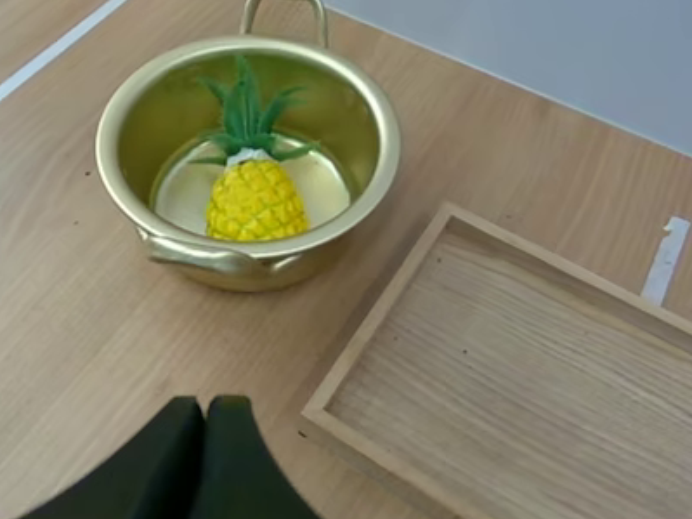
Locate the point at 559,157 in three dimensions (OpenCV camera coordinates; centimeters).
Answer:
(14.4, -7.0, 46.8)

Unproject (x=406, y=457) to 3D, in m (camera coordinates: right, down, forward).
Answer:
(0.029, 0.097, 0.337)

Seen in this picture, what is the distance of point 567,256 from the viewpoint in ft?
1.388

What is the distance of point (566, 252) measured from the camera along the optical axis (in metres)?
0.425

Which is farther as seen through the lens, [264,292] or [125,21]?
[125,21]

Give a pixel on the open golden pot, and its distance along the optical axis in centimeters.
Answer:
(120, 158), 35.6 centimeters

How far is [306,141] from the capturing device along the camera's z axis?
442 millimetres

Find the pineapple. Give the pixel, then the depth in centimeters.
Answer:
[254,197], 36.0 centimeters

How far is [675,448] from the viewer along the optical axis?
1.156 feet

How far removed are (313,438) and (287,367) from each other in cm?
4.3

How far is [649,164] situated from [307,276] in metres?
0.253

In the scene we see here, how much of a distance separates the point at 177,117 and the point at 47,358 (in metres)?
0.166

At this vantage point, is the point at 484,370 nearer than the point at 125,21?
Yes

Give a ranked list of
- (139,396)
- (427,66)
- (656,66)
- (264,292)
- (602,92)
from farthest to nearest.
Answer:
(427,66), (602,92), (656,66), (264,292), (139,396)

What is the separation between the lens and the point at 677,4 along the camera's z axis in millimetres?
407

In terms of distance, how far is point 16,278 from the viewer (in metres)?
0.382

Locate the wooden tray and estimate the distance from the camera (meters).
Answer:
[540, 375], 0.368 meters

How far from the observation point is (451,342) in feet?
1.227

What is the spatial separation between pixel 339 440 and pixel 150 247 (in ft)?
0.421

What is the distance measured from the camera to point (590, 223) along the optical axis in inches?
17.26
